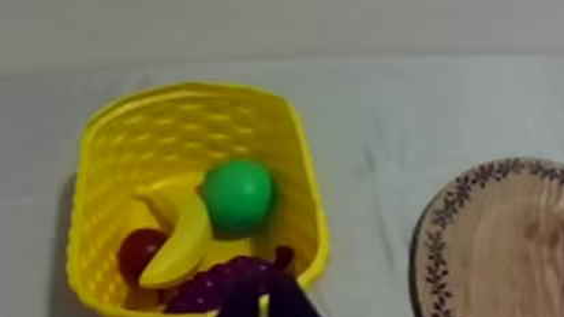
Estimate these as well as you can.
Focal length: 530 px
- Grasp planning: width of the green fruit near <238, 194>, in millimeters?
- 63 mm
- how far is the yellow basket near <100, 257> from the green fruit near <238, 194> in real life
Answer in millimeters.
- 127 mm
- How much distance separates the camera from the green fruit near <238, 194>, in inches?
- 17.7 in
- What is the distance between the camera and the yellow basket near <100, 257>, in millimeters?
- 402 mm
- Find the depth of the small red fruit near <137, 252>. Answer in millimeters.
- 426 mm
